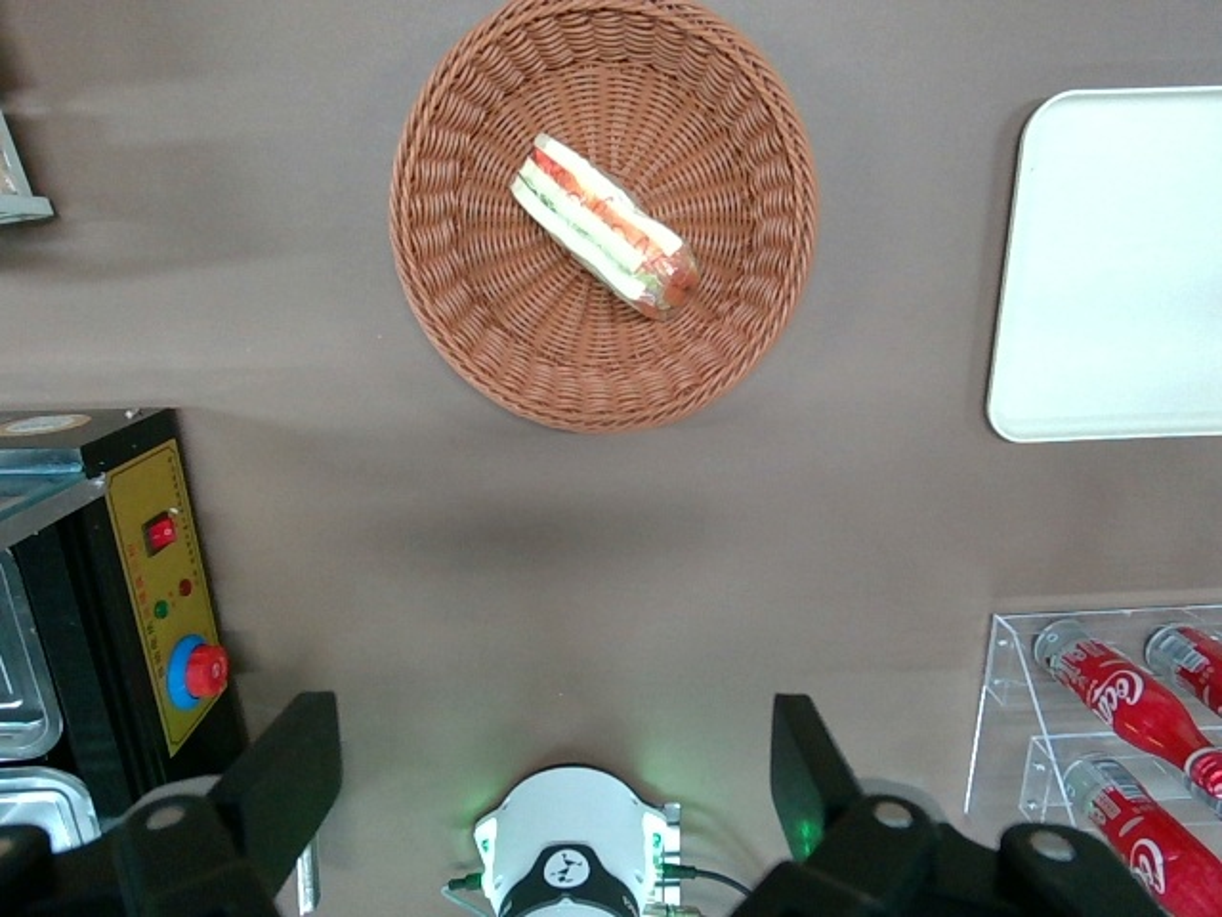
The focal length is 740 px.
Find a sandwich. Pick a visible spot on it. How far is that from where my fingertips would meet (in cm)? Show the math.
Where the fingertips would meet: pixel (561, 705), depth ≈ 16.3 cm
Sandwich: pixel (600, 224), depth ≈ 46.5 cm
Ahead = object depth - fingertip depth = 46.5 - 16.3 = 30.2 cm
Right of the fingertips ≈ 0.2 cm
Down from the fingertips ≈ -20.6 cm
Distance = √(ahead² + right² + down²) = √(30.2² + 0.2² + (-20.6)²) = 36.6 cm
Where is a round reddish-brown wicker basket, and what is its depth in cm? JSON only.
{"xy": [499, 325], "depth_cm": 56.9}
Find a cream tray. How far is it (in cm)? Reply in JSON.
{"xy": [1117, 268], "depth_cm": 58.0}
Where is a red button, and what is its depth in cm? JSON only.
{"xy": [163, 535], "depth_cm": 56.0}
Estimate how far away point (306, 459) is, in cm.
60.9
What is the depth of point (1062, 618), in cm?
68.0
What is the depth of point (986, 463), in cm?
63.0
